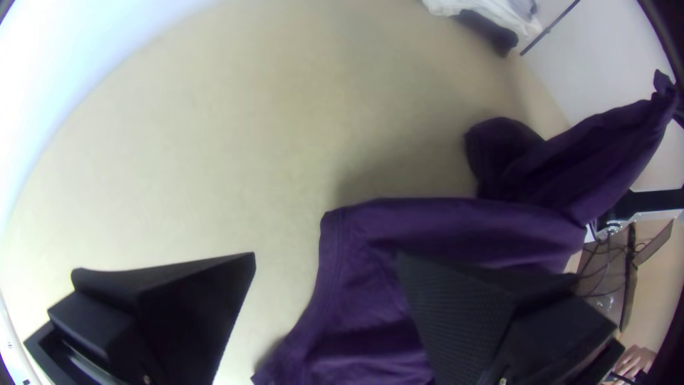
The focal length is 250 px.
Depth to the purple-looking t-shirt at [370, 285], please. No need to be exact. approximately 0.18 m
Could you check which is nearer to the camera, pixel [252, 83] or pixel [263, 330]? pixel [263, 330]
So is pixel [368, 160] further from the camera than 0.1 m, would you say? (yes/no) yes
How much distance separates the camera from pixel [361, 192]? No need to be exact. approximately 0.23 m
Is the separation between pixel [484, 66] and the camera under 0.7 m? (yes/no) yes
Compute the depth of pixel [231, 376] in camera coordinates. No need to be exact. approximately 0.17 m
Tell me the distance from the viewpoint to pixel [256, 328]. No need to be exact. approximately 0.19 m
